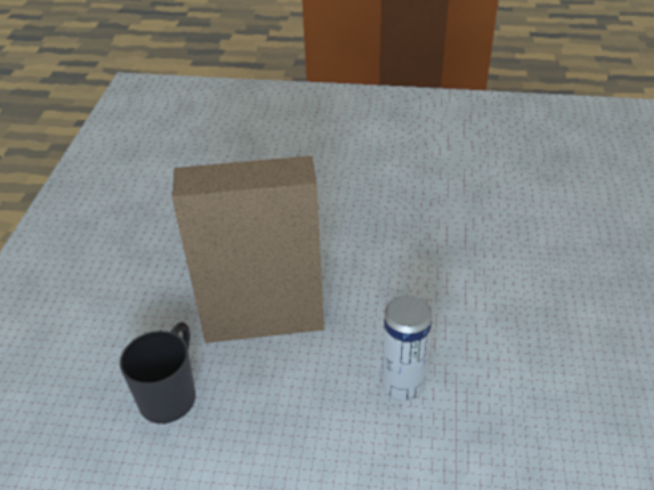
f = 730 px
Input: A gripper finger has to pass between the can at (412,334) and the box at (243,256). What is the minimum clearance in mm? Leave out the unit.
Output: 103
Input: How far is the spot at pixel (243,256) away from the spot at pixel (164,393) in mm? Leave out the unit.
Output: 175
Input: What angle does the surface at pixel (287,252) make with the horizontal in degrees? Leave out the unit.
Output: 90
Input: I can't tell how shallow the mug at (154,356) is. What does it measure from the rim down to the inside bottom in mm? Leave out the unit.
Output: 79
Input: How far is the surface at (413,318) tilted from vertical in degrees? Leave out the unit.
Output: 89
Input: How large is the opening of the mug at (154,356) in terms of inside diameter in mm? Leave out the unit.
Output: 71
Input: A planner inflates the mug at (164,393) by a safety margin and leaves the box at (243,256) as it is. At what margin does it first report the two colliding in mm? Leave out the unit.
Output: 17
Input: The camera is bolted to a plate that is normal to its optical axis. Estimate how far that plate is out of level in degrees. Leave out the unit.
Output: 46
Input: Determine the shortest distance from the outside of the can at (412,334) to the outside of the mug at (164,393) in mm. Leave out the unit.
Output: 220
